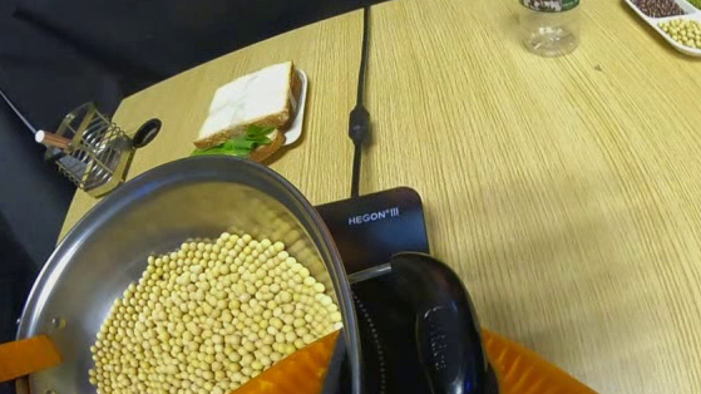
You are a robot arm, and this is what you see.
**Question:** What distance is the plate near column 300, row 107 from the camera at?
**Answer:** 13.8 in

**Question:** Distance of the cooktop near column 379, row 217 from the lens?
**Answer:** 9.0 in

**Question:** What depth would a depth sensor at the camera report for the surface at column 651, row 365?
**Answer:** 5.4 in

